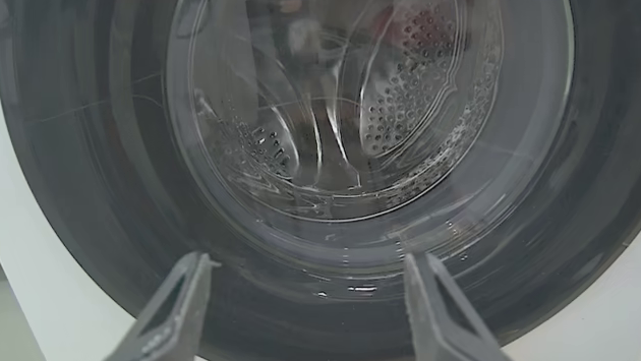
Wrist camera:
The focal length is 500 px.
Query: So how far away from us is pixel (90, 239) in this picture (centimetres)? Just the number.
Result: 33.1
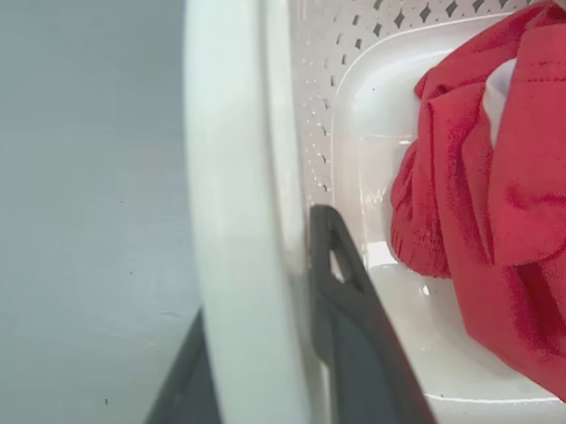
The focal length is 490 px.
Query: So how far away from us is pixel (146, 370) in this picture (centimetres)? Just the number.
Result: 23.2
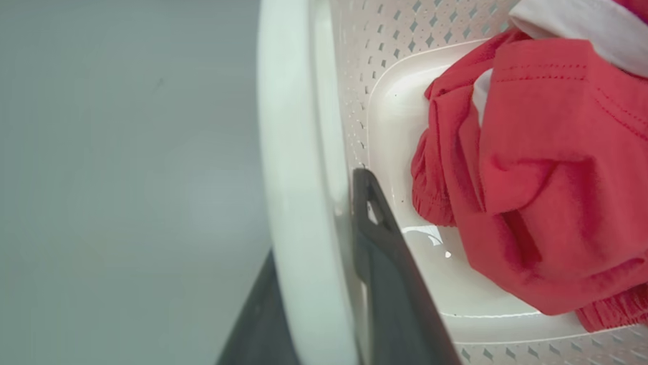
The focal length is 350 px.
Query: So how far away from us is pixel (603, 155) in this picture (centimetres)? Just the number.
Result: 12.1
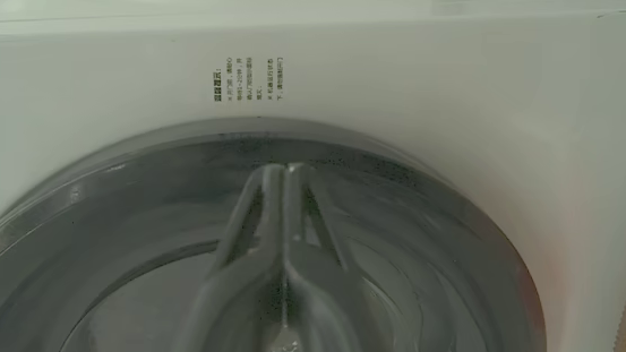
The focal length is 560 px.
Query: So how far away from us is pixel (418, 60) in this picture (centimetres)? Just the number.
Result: 37.5
